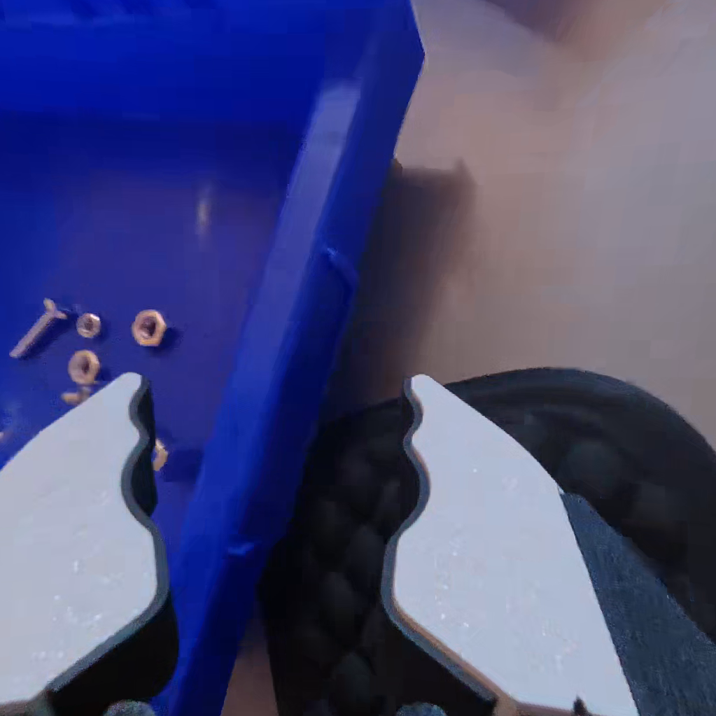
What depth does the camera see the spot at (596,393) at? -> Around 145 millimeters.
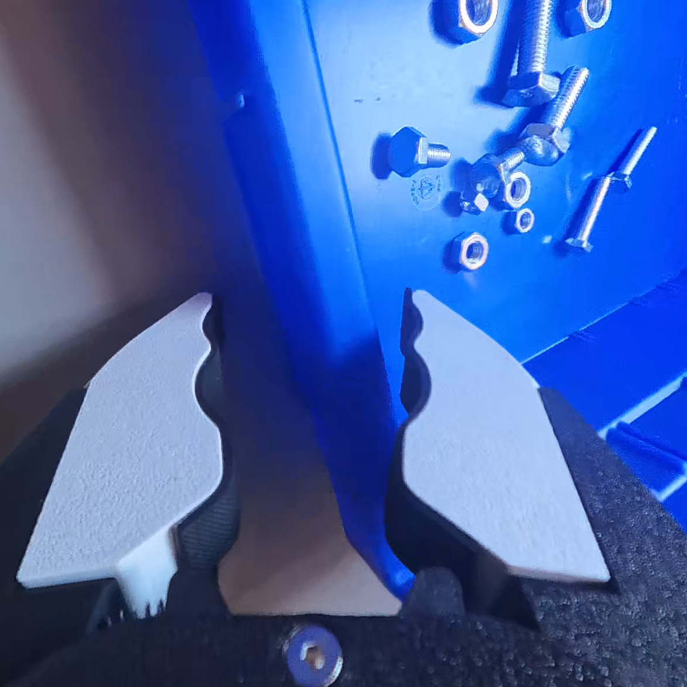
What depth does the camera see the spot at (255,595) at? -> Around 186 millimeters.
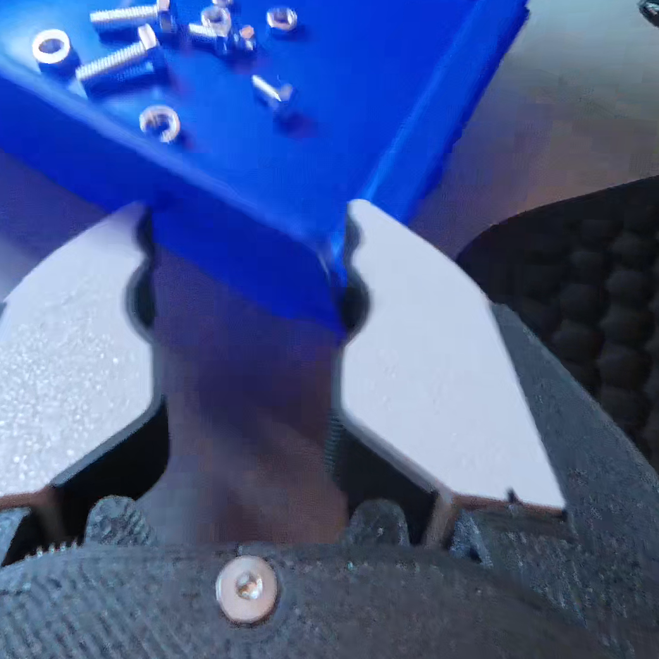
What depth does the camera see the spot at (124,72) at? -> Around 196 millimeters.
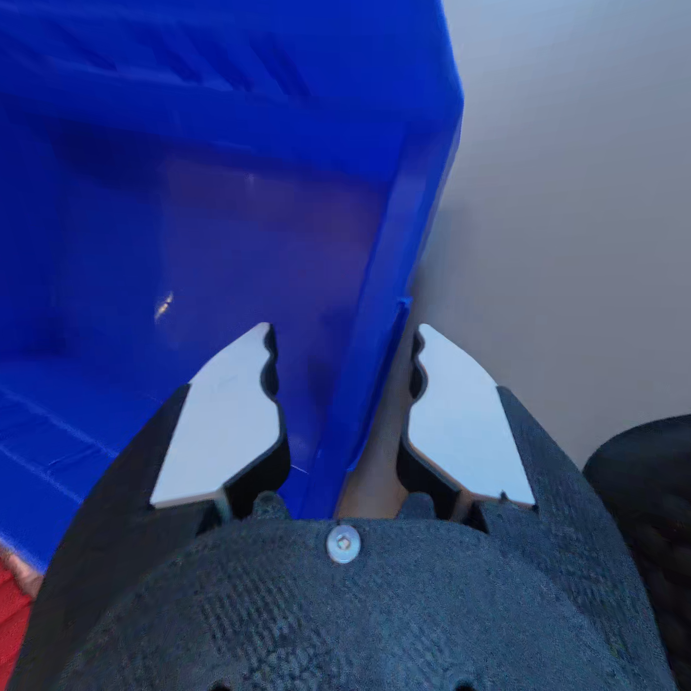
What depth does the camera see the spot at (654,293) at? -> Around 121 millimeters.
